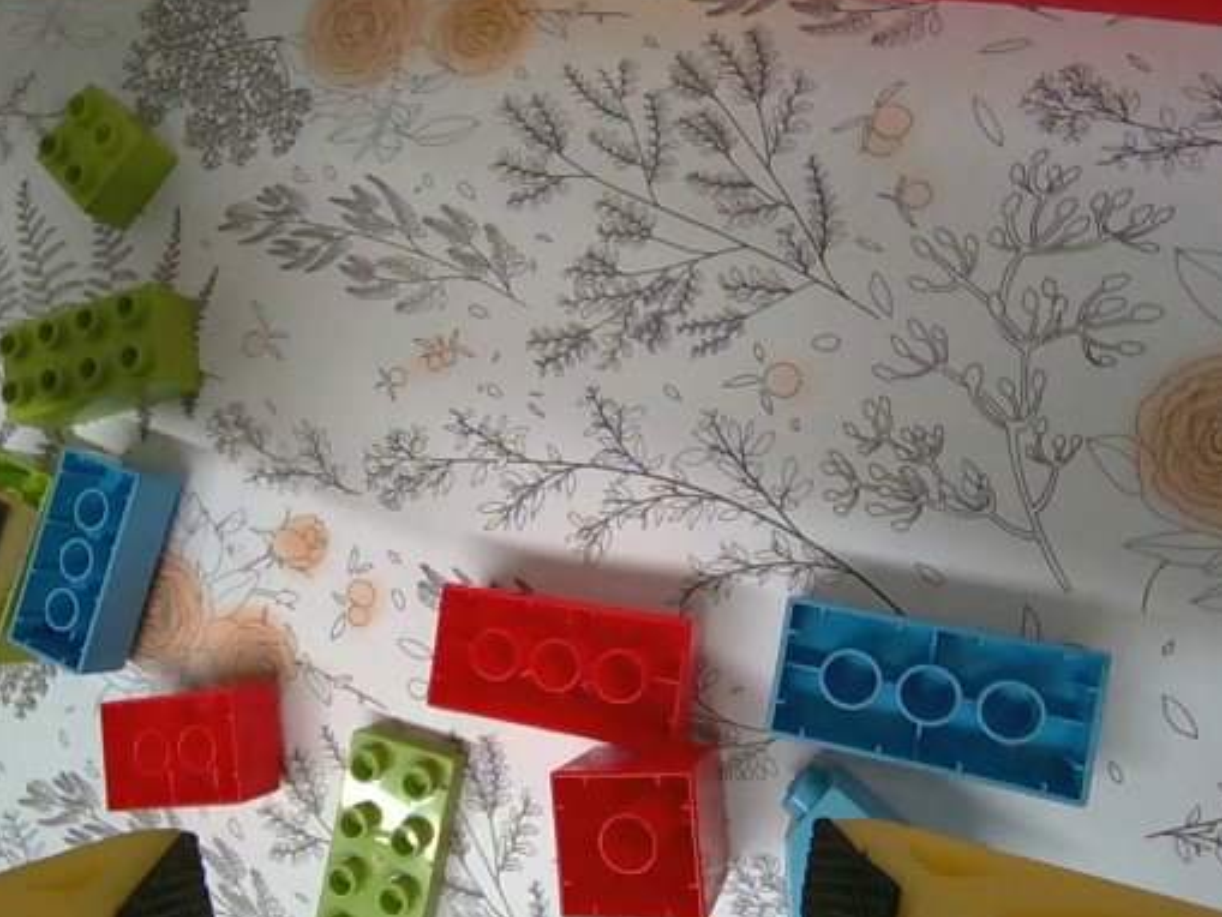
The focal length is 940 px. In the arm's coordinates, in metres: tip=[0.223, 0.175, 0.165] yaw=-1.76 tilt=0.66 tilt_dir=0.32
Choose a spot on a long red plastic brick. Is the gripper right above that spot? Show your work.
Long red plastic brick: at (574, 668)
Where the gripper would land: (719, 722)
Error right in the image ≈ -0.031 m
Error up in the image ≈ 0.014 m
Image right, in the arm's axes = (cos(yaw), sin(yaw)) = (cos(-1.76), sin(-1.76)) = (-0.188, -0.982)
Image up, in the arm's axes = (-sin(yaw), cos(yaw)) = (0.982, -0.188)
Move = error right * image right + error up * image up = -0.031 * (-0.188, -0.982) + 0.014 * (0.982, -0.188) = (0.020, 0.028) m
Target = tip + move = (0.223, 0.175) + (0.020, 0.028) = (0.243, 0.203) m
Length of the move = sqrt(0.020^2 + 0.028^2) = 0.034 m
Lined up (within 0.02 m)? 0.034 >= 0.02, so no
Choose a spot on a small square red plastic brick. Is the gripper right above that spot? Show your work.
Small square red plastic brick: at (639, 817)
Where the gripper would land: (719, 722)
Error right in the image ≈ -0.012 m
Error up in the image ≈ -0.017 m
Image right, in the arm's axes = (cos(yaw), sin(yaw)) = (cos(-1.76), sin(-1.76)) = (-0.188, -0.982)
Image up, in the arm's axes = (-sin(yaw), cos(yaw)) = (0.982, -0.188)
Move = error right * image right + error up * image up = -0.012 * (-0.188, -0.982) + (-0.017) * (0.982, -0.188) = (-0.014, 0.015) m
Target = tip + move = (0.223, 0.175) + (-0.014, 0.015) = (0.209, 0.190) m
Length of the move = sqrt((-0.014)^2 + 0.015^2) = 0.021 m
Lined up (within 0.02 m)? 0.021 >= 0.02, so no
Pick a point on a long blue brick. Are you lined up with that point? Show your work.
Long blue brick: at (106, 522)
Where the gripper would land: (719, 722)
Error right in the image ≈ -0.176 m
Error up in the image ≈ 0.059 m
Image right, in the arm's axes = (cos(yaw), sin(yaw)) = (cos(-1.76), sin(-1.76)) = (-0.188, -0.982)
Image up, in the arm's axes = (-sin(yaw), cos(yaw)) = (0.982, -0.188)
Move = error right * image right + error up * image up = -0.176 * (-0.188, -0.982) + 0.059 * (0.982, -0.188) = (0.091, 0.162) m
Target = tip + move = (0.223, 0.175) + (0.091, 0.162) = (0.314, 0.337) m
Length of the move = sqrt(0.091^2 + 0.162^2) = 0.186 m
Lined up (within 0.02 m)? 0.186 >= 0.02, so no
